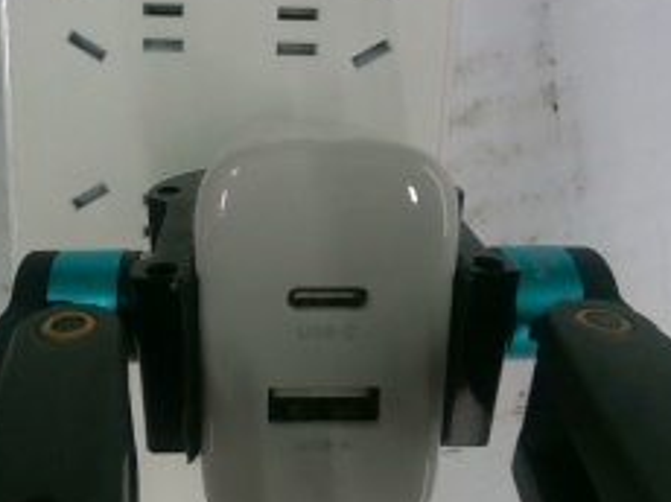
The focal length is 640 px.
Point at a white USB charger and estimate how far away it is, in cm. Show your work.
Pixel: (331, 246)
Opposite edges: (202, 341), (444, 341)
Apparent span = 444 − 202 = 242 px
Actual span ≈ 3.3 cm
Depth = focal length × actual span ÷ apparent span = 640 × 3.3 ÷ 242 = 8.7 cm
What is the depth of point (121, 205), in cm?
12.6
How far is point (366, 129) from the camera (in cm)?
12.4
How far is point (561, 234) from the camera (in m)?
0.16
